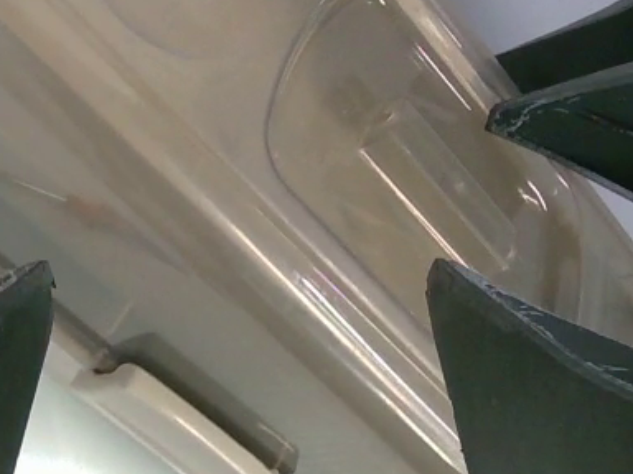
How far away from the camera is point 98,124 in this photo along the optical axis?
0.547ft

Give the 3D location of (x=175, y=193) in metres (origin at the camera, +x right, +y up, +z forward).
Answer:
(-0.039, 0.012, 0.176)

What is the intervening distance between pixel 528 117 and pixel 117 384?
20.9 cm

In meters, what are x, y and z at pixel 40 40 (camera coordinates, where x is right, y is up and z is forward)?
(-0.071, 0.051, 0.156)

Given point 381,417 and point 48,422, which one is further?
point 48,422

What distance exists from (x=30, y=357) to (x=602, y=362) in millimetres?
105

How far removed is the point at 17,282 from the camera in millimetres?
123

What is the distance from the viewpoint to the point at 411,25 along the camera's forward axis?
0.30m

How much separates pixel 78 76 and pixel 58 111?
0.01m

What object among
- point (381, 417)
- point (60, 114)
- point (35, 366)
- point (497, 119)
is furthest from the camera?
point (497, 119)

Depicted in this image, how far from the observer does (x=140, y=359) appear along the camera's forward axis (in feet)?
0.77

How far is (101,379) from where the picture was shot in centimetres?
22.7

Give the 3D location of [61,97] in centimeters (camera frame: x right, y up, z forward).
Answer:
(-6.8, 3.7, 16.4)

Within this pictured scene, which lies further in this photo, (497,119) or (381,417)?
(497,119)

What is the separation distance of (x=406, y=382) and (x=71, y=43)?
14.2 cm

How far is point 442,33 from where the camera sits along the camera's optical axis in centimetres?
30.3

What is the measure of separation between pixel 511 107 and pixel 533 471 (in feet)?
0.74

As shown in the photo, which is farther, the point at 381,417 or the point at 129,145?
the point at 381,417

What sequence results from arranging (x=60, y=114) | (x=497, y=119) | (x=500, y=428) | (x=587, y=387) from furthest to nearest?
(x=497, y=119) > (x=60, y=114) > (x=500, y=428) > (x=587, y=387)

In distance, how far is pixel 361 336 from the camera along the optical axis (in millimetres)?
202

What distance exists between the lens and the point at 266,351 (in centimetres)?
20.7

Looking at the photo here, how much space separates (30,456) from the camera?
0.32m

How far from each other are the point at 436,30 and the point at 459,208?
8.4cm
